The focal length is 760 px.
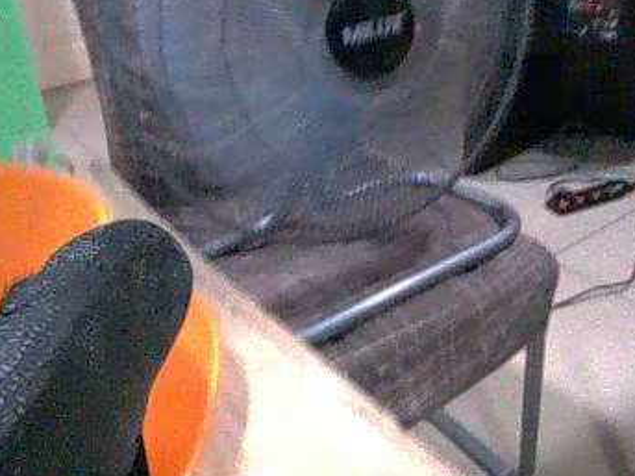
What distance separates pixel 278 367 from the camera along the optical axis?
11.98 inches

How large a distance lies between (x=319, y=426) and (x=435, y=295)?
0.552 m

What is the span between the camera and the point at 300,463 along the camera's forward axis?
0.270 metres

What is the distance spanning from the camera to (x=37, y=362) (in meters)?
0.068

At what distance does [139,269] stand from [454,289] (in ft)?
2.477

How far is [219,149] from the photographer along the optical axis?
0.715 meters

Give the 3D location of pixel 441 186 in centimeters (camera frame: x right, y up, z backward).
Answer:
(14.0, 5.8, -84.4)

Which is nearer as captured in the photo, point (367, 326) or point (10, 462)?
point (10, 462)

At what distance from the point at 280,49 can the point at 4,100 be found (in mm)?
294

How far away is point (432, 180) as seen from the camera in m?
0.832

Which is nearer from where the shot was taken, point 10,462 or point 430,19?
point 10,462

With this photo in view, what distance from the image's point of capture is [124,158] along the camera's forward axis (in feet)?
2.750

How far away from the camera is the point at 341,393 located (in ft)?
0.952

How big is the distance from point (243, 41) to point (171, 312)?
60.1cm

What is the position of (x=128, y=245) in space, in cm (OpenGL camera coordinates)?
(-2.2, -0.1, -9.0)

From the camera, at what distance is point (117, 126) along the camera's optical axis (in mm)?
800

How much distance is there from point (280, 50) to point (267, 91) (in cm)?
4.0

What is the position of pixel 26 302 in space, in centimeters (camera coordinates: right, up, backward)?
(-2.8, -0.6, -7.6)

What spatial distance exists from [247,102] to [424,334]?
301mm

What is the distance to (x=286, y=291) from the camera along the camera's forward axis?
0.826 meters
